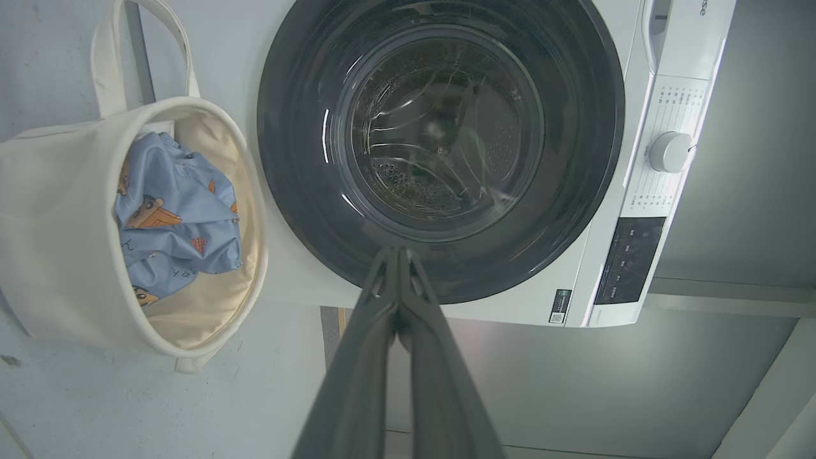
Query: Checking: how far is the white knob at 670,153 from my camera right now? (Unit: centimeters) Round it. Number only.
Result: 41
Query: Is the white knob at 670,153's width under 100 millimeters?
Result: Yes.
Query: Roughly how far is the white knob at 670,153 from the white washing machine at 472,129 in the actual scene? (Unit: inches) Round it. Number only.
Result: 10
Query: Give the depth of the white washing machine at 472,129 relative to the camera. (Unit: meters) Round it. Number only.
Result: 0.46
